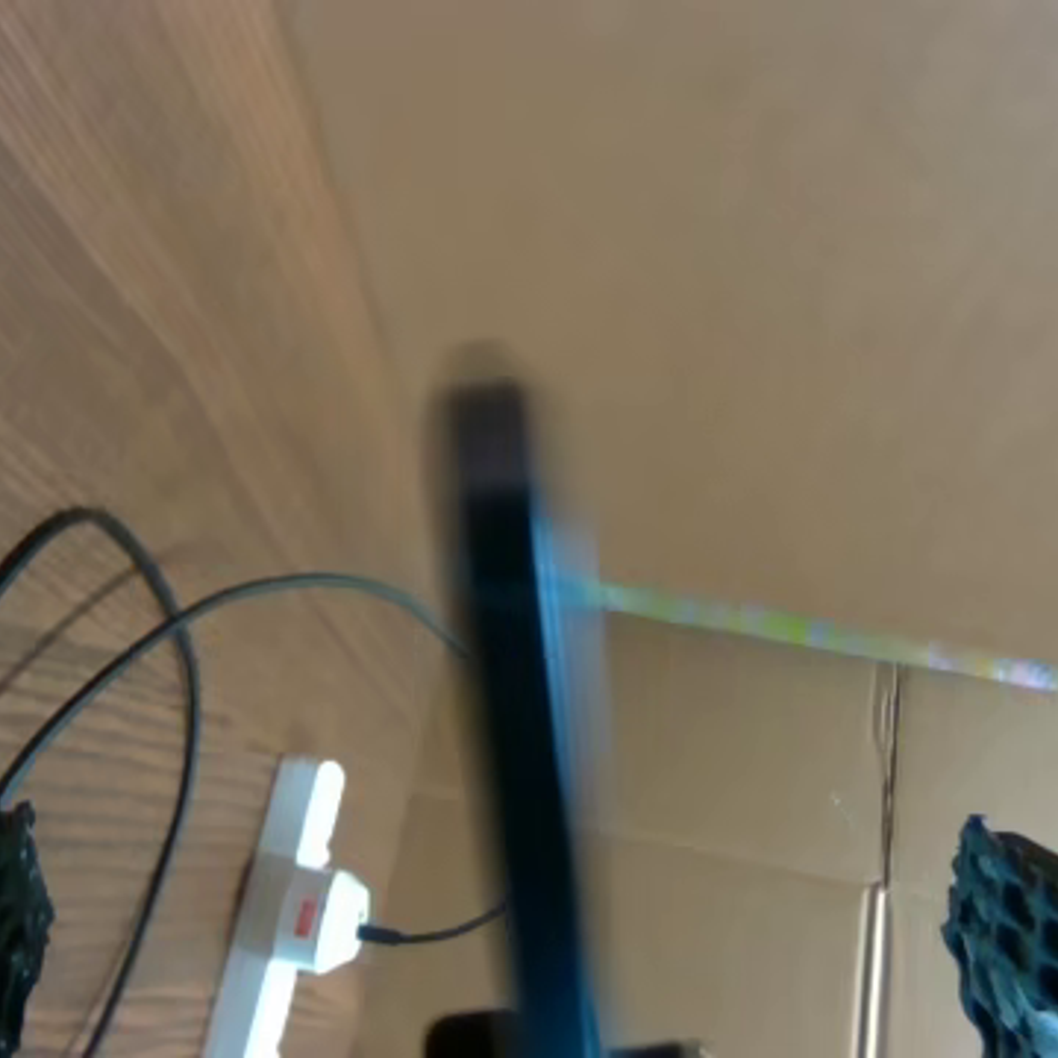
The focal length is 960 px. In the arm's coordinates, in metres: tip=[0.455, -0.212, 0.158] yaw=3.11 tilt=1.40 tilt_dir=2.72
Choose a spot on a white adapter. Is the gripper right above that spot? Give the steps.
White adapter: at (307, 900)
Where the gripper would land: left of the picture
Offset right in the picture ≈ 0.125 m
Offset up in the picture ≈ -0.400 m
Picture right, in the arm's axes = (cos(yaw), sin(yaw)) = (cos(3.11), sin(3.11)) = (-1.000, 0.032)
Picture up, in the arm's axes = (-sin(yaw), cos(yaw)) = (-0.032, -1.000)
Move = offset right * picture right + offset up * picture up = 0.125 * (-1.000, 0.032) + (-0.400) * (-0.032, -1.000) = (-0.112, 0.404) m
Target = tip + move = (0.455, -0.212) + (-0.112, 0.404) = (0.343, 0.192) m
Length of the move = sqrt((-0.112)^2 + 0.404^2) = 0.419 m
Lined up (within 0.02 m)? 0.419 >= 0.02, so no
